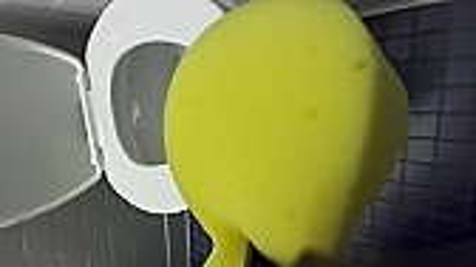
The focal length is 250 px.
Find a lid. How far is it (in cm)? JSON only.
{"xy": [35, 129], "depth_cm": 51.0}
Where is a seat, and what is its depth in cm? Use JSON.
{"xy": [137, 188], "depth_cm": 47.0}
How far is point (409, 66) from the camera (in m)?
0.50
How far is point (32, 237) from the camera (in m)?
0.73
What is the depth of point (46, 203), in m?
0.50
